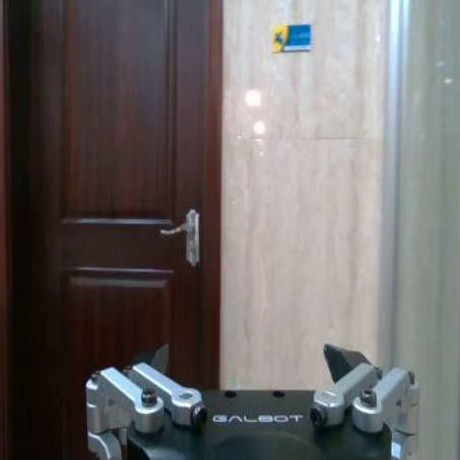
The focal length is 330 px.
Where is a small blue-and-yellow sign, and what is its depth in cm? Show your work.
Location: (288, 37)
Edge pixels: (272, 39), (311, 37)
Apparent size = √((311 - 272)² + (39 - 37)²) = 39 px
Actual size ≈ 12.6 cm
Distance from the camera = focal length · actual size / apparent size = 330 · 12.6 / 39 = 106.6 cm
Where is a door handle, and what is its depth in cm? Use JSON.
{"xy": [190, 226], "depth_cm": 117.6}
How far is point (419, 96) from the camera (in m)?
0.992
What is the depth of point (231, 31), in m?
1.072
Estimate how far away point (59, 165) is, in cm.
123.0
